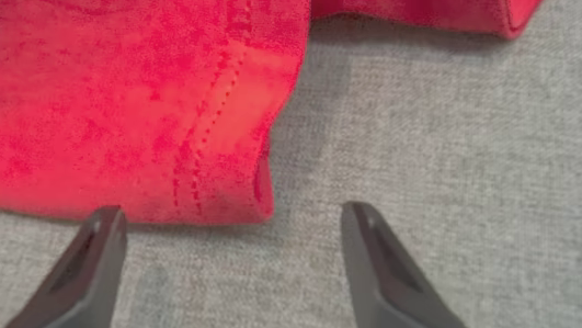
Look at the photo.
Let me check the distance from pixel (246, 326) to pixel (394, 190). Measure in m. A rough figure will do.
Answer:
0.04
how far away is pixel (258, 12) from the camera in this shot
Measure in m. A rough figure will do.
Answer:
0.11
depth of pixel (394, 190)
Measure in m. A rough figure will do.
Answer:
0.12
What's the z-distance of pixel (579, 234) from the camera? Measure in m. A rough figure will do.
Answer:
0.11
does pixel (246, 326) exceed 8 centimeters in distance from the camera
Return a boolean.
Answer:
true
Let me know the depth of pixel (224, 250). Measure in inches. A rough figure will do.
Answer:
4
